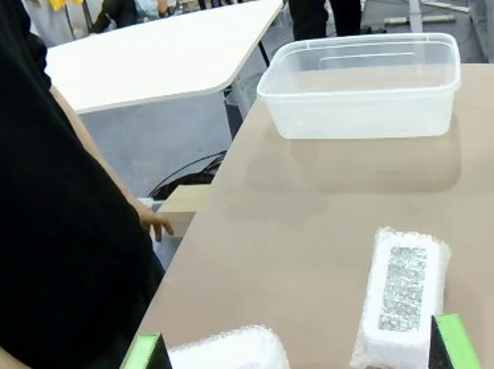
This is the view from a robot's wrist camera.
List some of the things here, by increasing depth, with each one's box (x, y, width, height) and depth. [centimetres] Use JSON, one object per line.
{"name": "clear plastic bin", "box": [257, 33, 204, 106], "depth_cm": 89.3}
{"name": "cardboard box", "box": [159, 184, 52, 54], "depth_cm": 186.5}

